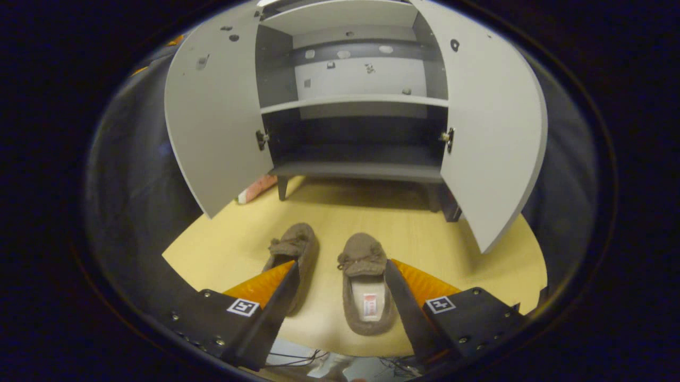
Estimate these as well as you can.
**how far apart the surface at <300, 96> and the surface at <486, 209>**
Around 28.4 in.

**how far apart the surface at <388, 145> and the surface at <432, 304>**
Around 23.5 in.

**how far apart the surface at <286, 72> and the surface at <286, 152>**
Around 14.0 in.

